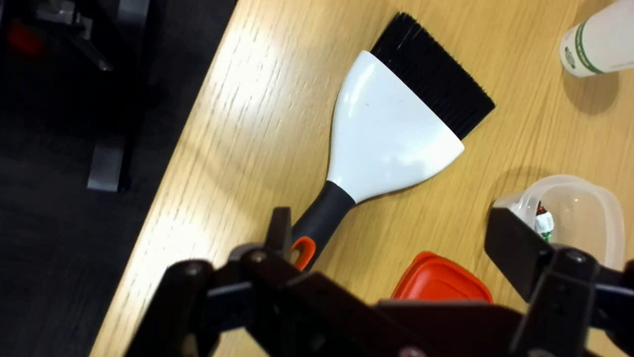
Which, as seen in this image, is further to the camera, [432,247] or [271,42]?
[432,247]

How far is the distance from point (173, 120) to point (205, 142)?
0.856 metres

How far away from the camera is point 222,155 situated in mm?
342

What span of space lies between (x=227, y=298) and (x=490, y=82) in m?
0.416

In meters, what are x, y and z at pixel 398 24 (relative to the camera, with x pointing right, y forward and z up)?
(0.083, 0.385, 0.165)

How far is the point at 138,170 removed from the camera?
1.079 m

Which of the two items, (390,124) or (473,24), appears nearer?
(390,124)

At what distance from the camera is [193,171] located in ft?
1.097

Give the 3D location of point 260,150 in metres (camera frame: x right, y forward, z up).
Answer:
(-0.058, 0.351, 0.028)

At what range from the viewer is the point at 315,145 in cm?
36.6

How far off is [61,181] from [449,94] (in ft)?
3.437

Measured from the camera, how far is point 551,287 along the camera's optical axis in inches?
3.57

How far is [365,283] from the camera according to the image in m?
0.377

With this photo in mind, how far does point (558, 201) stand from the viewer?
0.402 m

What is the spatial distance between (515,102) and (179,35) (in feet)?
3.328

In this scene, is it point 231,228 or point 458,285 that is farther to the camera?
point 458,285

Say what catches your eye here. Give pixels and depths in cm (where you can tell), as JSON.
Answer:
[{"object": "red lid", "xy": [441, 277], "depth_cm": 39.0}, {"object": "clear tub", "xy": [614, 218]}]

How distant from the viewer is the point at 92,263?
102.1cm
